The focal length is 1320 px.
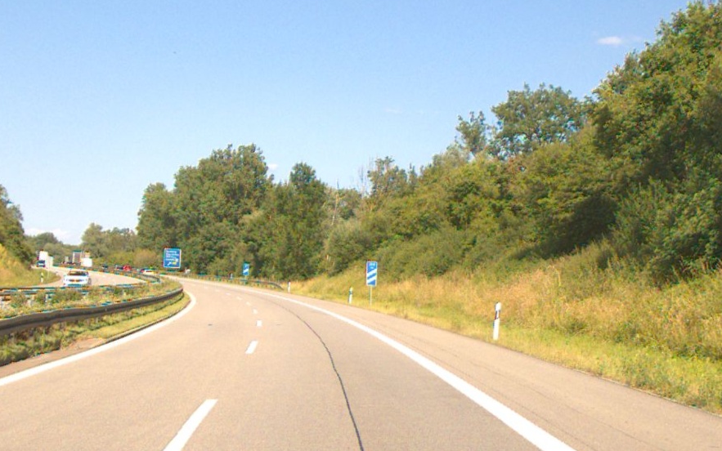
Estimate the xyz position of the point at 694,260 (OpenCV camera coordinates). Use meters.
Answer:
(9.46, 0.95, 37.40)

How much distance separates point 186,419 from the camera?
49.0ft

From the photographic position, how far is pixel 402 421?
48.1 ft

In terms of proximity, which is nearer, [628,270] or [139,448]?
[139,448]

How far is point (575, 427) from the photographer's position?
560 inches

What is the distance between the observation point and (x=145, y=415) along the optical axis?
15503 mm

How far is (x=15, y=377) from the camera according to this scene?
21681 mm

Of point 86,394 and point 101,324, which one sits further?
point 101,324

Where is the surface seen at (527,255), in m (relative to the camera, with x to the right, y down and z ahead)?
(8.23, 1.39, 65.04)

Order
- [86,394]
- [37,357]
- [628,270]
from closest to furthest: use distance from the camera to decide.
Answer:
[86,394] < [37,357] < [628,270]

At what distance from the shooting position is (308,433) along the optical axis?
13576 millimetres

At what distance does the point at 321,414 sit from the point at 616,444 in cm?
417

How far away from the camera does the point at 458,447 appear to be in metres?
12.5

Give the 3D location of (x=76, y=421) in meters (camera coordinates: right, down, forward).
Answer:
(-3.19, 2.10, 14.71)

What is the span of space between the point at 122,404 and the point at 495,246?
191 feet

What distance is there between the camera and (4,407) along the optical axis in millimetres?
16415

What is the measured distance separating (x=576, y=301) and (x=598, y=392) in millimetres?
23763

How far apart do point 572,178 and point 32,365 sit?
37.8m

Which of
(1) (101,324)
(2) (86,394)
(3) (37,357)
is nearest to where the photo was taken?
(2) (86,394)

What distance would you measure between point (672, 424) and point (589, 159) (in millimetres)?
45130

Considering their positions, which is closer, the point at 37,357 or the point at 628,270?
the point at 37,357

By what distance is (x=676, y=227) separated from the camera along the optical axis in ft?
123

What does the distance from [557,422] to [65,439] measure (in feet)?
17.7
